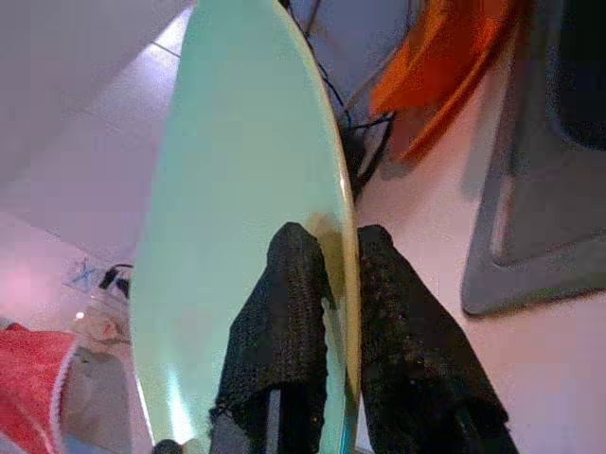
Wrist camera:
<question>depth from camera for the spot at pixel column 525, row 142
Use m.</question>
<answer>It's roughly 0.206 meters from the lens.</answer>
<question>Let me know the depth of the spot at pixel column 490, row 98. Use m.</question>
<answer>The depth is 0.282 meters.</answer>
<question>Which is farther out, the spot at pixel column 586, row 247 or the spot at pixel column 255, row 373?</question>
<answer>The spot at pixel column 586, row 247 is the more distant one.</answer>
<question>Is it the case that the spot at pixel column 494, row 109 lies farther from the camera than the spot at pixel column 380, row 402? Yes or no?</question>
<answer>Yes.</answer>
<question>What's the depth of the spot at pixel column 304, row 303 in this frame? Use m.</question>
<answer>Close to 0.067 meters.</answer>
